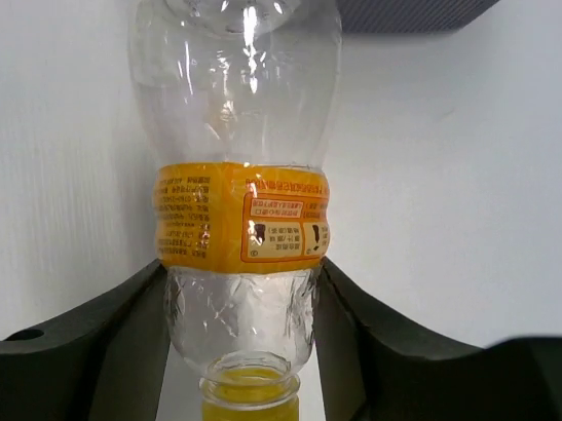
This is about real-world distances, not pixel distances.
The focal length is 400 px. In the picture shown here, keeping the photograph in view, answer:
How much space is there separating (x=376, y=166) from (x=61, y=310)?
0.243m

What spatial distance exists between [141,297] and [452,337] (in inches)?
10.68

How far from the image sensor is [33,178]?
0.257 metres

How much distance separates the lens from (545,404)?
3.3cm

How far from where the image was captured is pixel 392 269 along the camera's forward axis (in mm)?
302

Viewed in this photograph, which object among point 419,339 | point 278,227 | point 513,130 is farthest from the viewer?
point 513,130

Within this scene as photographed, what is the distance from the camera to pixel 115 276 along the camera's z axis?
26.0 cm

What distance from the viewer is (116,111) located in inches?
10.84

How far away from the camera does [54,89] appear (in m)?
0.268

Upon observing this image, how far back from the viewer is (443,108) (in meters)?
0.331

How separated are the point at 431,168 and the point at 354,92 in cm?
8.4

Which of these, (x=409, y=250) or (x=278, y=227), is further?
(x=409, y=250)

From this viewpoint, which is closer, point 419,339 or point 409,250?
point 419,339

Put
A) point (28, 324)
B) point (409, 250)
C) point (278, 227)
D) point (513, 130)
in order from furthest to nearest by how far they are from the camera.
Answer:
point (513, 130), point (409, 250), point (28, 324), point (278, 227)

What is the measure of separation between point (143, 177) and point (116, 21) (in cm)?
11.6

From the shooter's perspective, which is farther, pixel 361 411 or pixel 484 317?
pixel 484 317

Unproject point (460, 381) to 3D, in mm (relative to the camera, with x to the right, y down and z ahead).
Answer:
(20, 19, 46)

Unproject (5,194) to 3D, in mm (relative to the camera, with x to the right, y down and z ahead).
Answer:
(-179, -10, 252)

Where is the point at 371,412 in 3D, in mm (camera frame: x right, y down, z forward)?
(16, 36, 70)

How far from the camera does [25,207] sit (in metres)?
0.254

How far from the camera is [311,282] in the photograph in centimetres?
11.9

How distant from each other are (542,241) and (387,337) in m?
0.321
